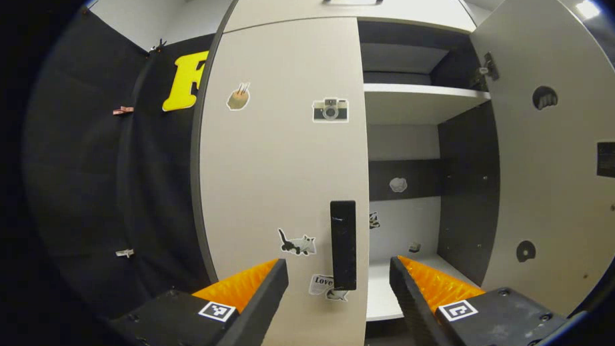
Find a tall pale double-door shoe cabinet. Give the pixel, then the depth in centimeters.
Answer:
(284, 184), 28.4 centimeters

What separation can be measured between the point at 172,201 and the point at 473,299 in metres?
0.926

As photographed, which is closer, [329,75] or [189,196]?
[329,75]

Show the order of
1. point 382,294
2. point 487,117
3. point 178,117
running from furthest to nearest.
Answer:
1. point 178,117
2. point 382,294
3. point 487,117

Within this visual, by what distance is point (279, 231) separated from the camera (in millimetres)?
287

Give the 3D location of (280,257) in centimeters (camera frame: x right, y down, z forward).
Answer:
(-4.3, 13.9, 28.9)

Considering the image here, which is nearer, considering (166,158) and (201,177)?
(201,177)

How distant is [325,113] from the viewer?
276 millimetres

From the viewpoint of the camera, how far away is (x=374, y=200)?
53.3 centimetres

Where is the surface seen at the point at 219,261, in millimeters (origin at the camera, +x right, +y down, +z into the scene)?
(-149, 164, 303)

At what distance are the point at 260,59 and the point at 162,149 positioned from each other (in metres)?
0.694

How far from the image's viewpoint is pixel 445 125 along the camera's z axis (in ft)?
1.456

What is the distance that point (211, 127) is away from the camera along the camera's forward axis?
29.9 centimetres

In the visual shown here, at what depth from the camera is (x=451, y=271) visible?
0.380m

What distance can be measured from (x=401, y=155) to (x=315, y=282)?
1.362 feet

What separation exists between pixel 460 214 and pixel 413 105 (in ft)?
0.991

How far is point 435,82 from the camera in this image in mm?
455

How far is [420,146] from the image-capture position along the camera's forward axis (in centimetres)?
51.3
